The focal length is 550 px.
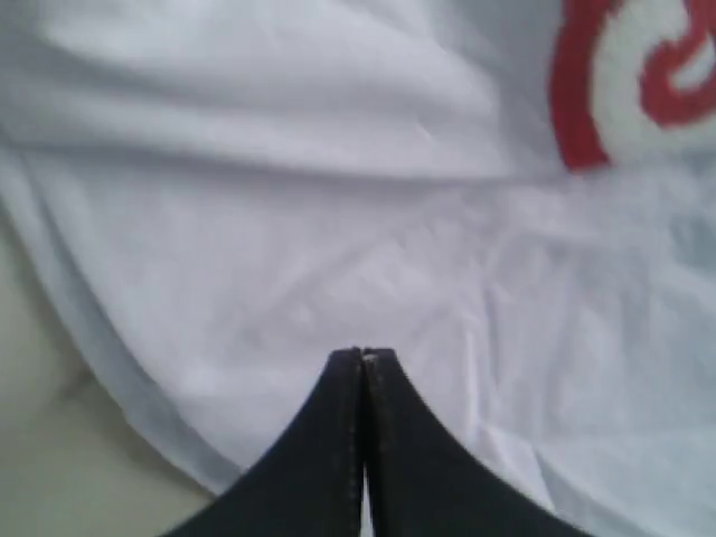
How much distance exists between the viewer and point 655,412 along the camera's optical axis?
0.682ft

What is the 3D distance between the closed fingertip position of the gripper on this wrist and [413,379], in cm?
7.2

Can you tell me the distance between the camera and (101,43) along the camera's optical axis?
0.548 feet

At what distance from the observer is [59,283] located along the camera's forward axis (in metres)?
0.162

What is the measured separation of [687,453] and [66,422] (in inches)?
8.55

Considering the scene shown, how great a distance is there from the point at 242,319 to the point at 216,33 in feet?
0.297

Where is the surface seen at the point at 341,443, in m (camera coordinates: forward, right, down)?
(0.080, -0.002, 0.029)

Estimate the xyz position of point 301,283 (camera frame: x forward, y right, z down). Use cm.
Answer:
(17.9, -1.8, 1.3)

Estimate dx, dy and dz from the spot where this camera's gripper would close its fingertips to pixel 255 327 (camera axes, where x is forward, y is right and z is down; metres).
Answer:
(0.055, -0.033, -0.005)

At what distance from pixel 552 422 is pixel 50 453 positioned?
0.162 meters

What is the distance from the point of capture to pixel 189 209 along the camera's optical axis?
170 millimetres

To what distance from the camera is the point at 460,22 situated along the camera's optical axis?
7.55 inches

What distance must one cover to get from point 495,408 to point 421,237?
66 millimetres

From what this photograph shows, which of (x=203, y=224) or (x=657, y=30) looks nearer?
(x=203, y=224)

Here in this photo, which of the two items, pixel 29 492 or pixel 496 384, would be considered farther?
pixel 496 384

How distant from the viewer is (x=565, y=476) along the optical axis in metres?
0.199

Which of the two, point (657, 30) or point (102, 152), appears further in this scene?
point (657, 30)

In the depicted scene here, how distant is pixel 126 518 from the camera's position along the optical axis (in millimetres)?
165

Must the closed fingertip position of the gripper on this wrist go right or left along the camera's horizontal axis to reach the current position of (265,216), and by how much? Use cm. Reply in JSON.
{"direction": "left", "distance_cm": 3.1}

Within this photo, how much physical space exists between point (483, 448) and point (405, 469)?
0.431 feet

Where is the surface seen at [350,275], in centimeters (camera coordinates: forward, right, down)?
(18.4, -0.2, 1.1)

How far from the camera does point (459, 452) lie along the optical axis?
0.077 metres

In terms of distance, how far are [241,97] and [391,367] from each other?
0.354ft

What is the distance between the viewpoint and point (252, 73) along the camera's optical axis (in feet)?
0.577

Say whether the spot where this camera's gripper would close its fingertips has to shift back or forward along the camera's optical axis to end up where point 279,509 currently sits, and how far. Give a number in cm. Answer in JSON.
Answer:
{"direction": "back", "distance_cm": 5.6}
